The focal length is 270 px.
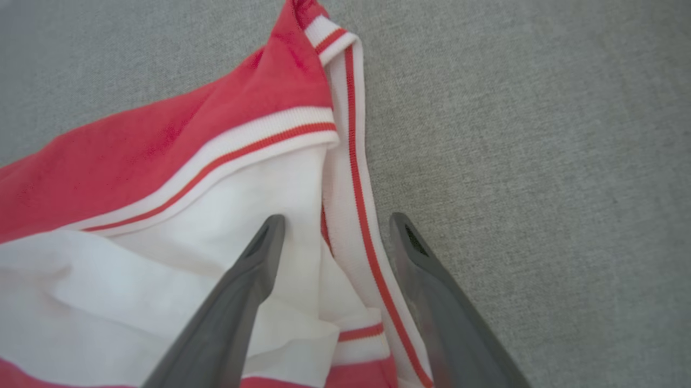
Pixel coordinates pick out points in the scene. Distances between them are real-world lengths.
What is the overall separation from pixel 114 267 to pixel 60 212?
5.5 centimetres

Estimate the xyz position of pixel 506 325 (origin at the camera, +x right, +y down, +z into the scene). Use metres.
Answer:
(0.062, 0.043, 0.101)

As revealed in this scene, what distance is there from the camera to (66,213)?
0.135m

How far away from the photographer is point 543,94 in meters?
0.104

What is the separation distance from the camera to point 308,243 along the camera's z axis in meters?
0.107

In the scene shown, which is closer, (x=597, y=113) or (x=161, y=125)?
(x=597, y=113)

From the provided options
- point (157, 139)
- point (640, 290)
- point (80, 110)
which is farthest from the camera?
point (80, 110)

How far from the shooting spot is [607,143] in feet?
0.323

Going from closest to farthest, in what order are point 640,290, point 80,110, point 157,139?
point 640,290 < point 157,139 < point 80,110

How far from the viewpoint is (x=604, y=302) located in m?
0.095

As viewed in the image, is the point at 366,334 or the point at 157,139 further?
the point at 157,139

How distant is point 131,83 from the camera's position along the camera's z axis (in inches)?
5.67

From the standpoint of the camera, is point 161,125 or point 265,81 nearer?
point 265,81

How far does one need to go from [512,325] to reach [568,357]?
0.078 ft

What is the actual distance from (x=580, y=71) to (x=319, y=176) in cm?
11.3

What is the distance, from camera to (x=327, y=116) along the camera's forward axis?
103 mm

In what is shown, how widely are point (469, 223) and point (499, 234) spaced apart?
12mm

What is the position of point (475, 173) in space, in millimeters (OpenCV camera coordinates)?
(52, -16, 105)

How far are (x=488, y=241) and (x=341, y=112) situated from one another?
3.14 inches

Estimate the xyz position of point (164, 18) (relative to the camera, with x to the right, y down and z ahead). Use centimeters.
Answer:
(-10.4, -11.3, 14.8)

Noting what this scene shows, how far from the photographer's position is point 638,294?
0.093m

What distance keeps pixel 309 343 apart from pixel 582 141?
0.131 meters

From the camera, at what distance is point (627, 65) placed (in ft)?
0.327
